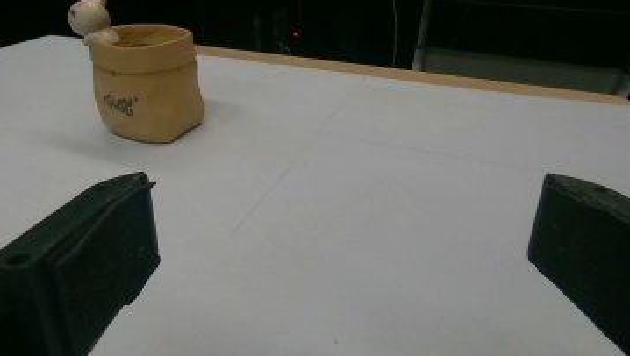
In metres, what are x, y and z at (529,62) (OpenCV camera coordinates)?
(0.848, -0.460, 1.512)

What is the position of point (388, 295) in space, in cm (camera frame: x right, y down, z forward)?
(3.5, 5.6, 18.2)

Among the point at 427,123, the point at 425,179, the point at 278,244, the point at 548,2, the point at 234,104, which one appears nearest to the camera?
the point at 278,244

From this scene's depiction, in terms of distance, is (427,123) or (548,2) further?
(548,2)

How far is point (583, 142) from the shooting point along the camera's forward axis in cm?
31.2

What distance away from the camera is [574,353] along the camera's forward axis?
159mm

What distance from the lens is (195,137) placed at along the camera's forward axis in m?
0.310

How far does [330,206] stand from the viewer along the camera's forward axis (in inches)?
9.35

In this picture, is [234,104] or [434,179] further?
[234,104]

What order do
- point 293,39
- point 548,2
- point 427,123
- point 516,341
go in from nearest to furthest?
point 516,341
point 427,123
point 548,2
point 293,39

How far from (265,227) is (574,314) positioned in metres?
0.158

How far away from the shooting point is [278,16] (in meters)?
1.924

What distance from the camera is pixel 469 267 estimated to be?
19.8 centimetres

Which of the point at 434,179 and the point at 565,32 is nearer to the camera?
the point at 434,179

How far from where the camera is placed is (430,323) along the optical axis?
17.0 cm

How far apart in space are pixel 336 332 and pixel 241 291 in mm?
49

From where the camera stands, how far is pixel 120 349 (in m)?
0.156

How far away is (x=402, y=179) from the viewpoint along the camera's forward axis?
10.38 inches

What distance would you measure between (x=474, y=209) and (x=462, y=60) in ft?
5.028

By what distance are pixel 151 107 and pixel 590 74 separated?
67.52 inches

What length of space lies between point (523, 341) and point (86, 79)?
469 mm

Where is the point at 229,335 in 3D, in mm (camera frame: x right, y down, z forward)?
(-37, 68, 162)

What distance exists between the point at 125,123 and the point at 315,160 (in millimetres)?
151
